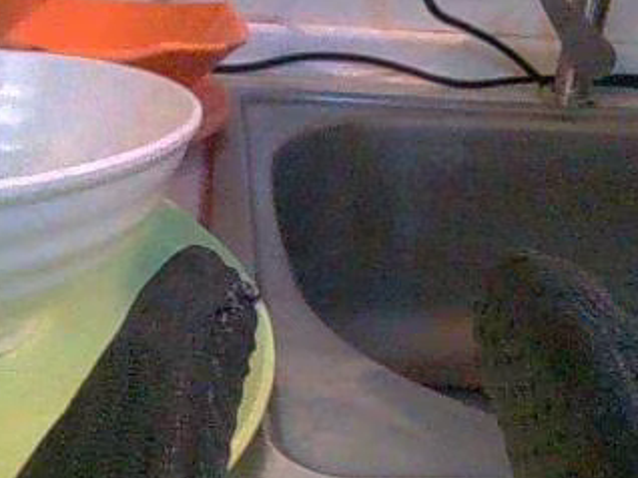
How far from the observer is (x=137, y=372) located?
0.247 feet

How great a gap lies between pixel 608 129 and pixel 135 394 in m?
0.55

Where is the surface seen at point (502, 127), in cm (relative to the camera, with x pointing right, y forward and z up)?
(12.5, 55.5, 7.5)

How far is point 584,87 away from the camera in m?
0.58

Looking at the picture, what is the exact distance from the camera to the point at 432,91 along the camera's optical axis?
603 mm

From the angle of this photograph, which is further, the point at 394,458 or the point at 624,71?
the point at 624,71

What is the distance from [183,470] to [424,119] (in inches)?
19.59

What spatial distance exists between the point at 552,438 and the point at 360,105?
18.95 inches

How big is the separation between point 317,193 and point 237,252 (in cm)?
18.7

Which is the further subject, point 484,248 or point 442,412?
point 484,248

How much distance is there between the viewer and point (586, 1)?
0.57m

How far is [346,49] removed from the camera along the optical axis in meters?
0.61

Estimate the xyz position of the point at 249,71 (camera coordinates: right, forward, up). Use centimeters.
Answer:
(-5.1, 59.9, 12.4)

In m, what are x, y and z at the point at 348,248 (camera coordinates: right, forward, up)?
(0.019, 0.541, -0.006)

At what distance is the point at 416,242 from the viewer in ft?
1.86

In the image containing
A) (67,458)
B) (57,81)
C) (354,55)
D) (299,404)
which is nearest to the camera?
(67,458)

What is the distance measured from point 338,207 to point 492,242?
124 mm

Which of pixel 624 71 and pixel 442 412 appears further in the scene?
pixel 624 71

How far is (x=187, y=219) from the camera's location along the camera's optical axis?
0.31 meters

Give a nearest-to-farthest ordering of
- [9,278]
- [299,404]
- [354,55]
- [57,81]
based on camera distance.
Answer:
[9,278] < [299,404] < [57,81] < [354,55]

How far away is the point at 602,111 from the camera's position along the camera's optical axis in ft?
1.91

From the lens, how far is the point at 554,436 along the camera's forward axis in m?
0.08

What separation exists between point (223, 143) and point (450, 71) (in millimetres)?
232
